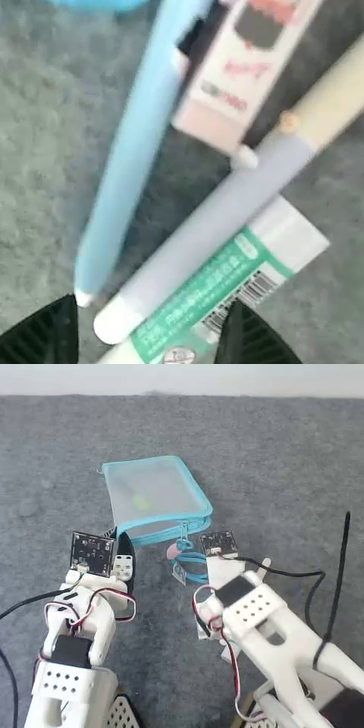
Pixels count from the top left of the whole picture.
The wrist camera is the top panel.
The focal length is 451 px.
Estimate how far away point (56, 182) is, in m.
0.13
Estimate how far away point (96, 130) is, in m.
0.12
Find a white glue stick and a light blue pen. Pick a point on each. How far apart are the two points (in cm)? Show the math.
White glue stick: at (209, 301), depth ≈ 13.8 cm
Light blue pen: at (138, 140), depth ≈ 11.8 cm
Gap across the image ≈ 5.0 cm
Depth gap = 13.8 − 11.8 = 2.0 cm
Straight-line distance = √(gap across the image² + depth gap²) = √(5.0² + 2.0²) = 5.4 cm
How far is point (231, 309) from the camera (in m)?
0.13
